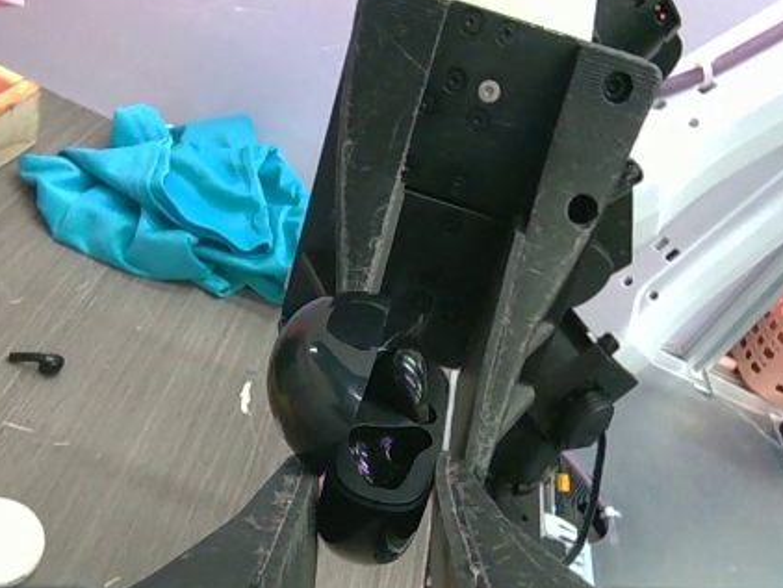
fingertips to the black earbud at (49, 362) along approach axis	0.219 m
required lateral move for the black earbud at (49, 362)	left
